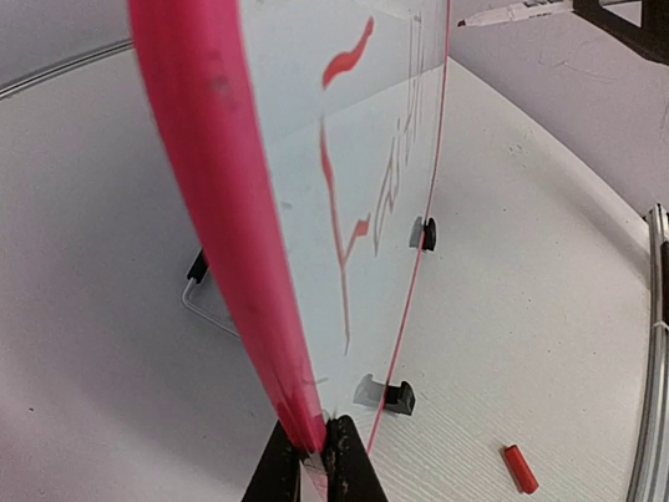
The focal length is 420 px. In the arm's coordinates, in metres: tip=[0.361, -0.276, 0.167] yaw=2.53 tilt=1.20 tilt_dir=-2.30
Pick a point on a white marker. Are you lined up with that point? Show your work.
White marker: pixel (548, 5)
Where the gripper would land if lowered vertically: (234, 485)
Gap right in the image ≈ 0.112 m
Gap up in the image ≈ 0.195 m
Image right, in the arm's axes = (cos(yaw), sin(yaw)) = (cos(2.53), sin(2.53)) = (-0.819, 0.574)
Image up, in the arm's axes = (-sin(yaw), cos(yaw)) = (-0.574, -0.819)
Move = gap right * image right + gap up * image up = 0.112 * (-0.819, 0.574) + 0.195 * (-0.574, -0.819) = (-0.204, -0.095) m
Target = tip + move = (0.361, -0.276) + (-0.204, -0.095) = (0.157, -0.371) m
Length of the move = sqrt((-0.204)^2 + (-0.095)^2) = 0.225 m
Lined up (within 0.02 m)? 0.225 >= 0.02, so no
